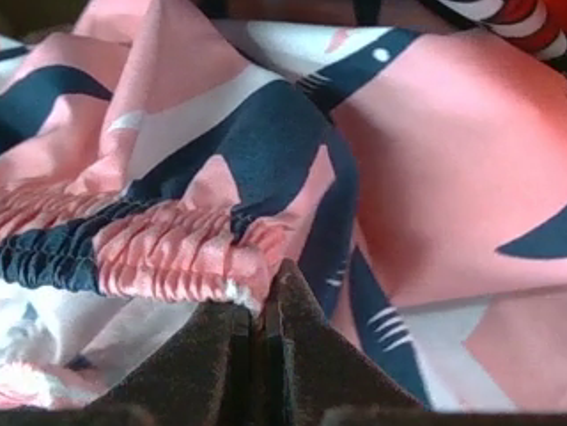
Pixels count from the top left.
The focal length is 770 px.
I'd like the distance from the camera to the fabric at column 220, row 256. (Unit: meters) Answer in a sentence. From the viewpoint of this photo, the fabric at column 220, row 256 is 0.130 m away.
In this image, is pixel column 436, row 86 over 0.3 m away from the camera? Return a boolean. false
Guess how far pixel column 438, row 94 is from the lens. (Unit: meters) Answer in a sentence. From where the picture was taken, pixel column 438, row 94 is about 0.164 m away.
Pixel column 429, row 134 is how far from the camera? (Unit: meters) Answer in a sentence. In camera coordinates, pixel column 429, row 134 has a depth of 0.166 m.
Depth to pixel column 318, row 89, please. (Unit: meters) Answer in a sentence. The depth at pixel column 318, row 89 is 0.171 m.
How far does the camera sit from pixel column 263, row 64? (Unit: meters) Answer in a sentence. Relative to the camera, pixel column 263, row 64 sits at a depth of 0.176 m.
